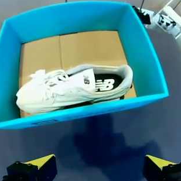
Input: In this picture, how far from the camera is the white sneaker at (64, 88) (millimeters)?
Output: 246 mm
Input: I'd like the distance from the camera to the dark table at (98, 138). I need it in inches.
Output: 12.6 in
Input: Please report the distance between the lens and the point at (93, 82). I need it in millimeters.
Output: 247 mm
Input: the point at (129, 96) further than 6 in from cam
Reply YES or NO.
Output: YES
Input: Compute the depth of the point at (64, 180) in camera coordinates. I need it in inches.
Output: 10.8 in
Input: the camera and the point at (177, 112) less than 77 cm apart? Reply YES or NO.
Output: YES
